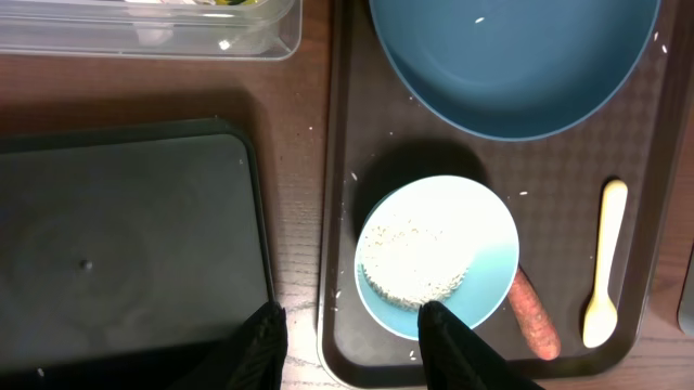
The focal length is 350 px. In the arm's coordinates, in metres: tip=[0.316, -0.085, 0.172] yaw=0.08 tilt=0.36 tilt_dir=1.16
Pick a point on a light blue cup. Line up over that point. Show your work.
Light blue cup: pixel (461, 198)
Where the gripper would land: (307, 206)
Offset right in the picture ~ 0.112 m
Offset up in the picture ~ 0.009 m
Picture right, in the arm's axes = (cos(yaw), sin(yaw)) = (cos(0.08), sin(0.08)) = (0.997, 0.080)
Picture up, in the arm's axes = (-sin(yaw), cos(yaw)) = (-0.080, 0.997)
Move = offset right * picture right + offset up * picture up = 0.112 * (0.997, 0.080) + 0.009 * (-0.080, 0.997) = (0.111, 0.018) m
Target = tip + move = (0.316, -0.085) + (0.111, 0.018) = (0.427, -0.067) m
Length of the move = sqrt(0.111**2 + 0.018**2) = 0.112 m
Lined up already (within 0.02 m)? 0.112 >= 0.02, so no
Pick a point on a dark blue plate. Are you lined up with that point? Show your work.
Dark blue plate: pixel (512, 65)
Where the gripper would land: (307, 206)
Offset right in the picture ~ 0.158 m
Offset up in the picture ~ 0.111 m
Picture right, in the arm's axes = (cos(yaw), sin(yaw)) = (cos(0.08), sin(0.08)) = (0.997, 0.080)
Picture up, in the arm's axes = (-sin(yaw), cos(yaw)) = (-0.080, 0.997)
Move = offset right * picture right + offset up * picture up = 0.158 * (0.997, 0.080) + 0.111 * (-0.080, 0.997) = (0.149, 0.123) m
Target = tip + move = (0.316, -0.085) + (0.149, 0.123) = (0.465, 0.038) m
Length of the move = sqrt(0.149**2 + 0.123**2) = 0.193 m
Lined up (within 0.02 m)? 0.193 >= 0.02, so no
